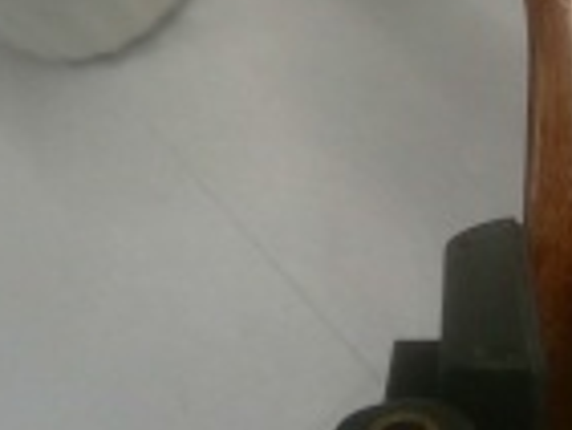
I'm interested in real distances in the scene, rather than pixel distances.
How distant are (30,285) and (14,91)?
0.059 m

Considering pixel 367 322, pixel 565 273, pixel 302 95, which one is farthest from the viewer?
pixel 302 95

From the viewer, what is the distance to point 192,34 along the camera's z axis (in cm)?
25.1

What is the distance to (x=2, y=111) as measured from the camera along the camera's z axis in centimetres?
26.5

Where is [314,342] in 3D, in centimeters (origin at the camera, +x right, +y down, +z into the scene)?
(0.7, 2.9, 20.6)

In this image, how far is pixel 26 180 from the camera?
25.3 centimetres

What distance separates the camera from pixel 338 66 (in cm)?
23.1

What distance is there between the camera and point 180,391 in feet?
0.704

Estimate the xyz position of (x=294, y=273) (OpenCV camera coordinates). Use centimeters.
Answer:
(0.3, 1.4, 21.5)

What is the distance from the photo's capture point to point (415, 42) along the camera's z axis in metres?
0.225

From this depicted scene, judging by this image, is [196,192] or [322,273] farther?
[196,192]

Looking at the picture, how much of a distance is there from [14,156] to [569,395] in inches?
7.88

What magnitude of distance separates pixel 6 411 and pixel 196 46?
10.4cm

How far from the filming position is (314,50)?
0.772ft

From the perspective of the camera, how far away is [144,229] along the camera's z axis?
0.769 ft

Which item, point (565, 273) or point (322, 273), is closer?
point (565, 273)

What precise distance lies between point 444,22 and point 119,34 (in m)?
0.085

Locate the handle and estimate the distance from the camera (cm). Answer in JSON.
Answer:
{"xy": [565, 123], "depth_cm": 9.3}
